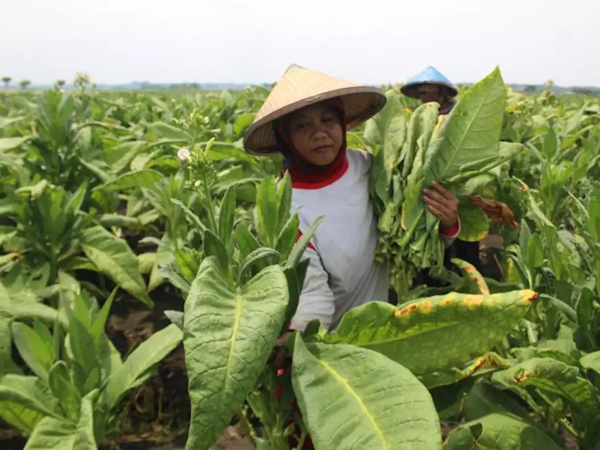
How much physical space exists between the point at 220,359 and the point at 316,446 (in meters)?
0.24

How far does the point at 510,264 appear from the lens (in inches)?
93.0

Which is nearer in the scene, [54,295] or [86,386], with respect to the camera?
[86,386]

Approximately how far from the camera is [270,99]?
1.91 metres

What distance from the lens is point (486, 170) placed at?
173 cm

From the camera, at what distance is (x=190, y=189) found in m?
1.43

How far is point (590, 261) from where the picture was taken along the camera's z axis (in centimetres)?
170

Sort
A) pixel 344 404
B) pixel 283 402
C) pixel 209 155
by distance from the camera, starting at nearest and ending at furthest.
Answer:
pixel 344 404, pixel 283 402, pixel 209 155

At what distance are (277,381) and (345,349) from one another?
194 millimetres

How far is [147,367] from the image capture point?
6.90 ft

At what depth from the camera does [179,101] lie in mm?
10026

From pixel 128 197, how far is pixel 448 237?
2.70 metres

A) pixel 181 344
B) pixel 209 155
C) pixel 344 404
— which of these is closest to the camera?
pixel 344 404

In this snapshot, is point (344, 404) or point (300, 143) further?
point (300, 143)

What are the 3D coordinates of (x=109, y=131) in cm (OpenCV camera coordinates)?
(-175, -86, 526)

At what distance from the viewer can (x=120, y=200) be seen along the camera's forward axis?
485cm

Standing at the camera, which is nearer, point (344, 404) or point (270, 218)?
point (344, 404)

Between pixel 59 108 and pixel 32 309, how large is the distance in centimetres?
168

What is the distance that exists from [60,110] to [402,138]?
2600mm

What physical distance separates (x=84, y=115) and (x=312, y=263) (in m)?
3.83

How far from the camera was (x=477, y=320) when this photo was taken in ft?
3.92

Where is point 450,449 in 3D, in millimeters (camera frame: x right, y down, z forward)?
(385, 573, 1461)

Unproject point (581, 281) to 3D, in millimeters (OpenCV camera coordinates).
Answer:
(920, 186, 1869)
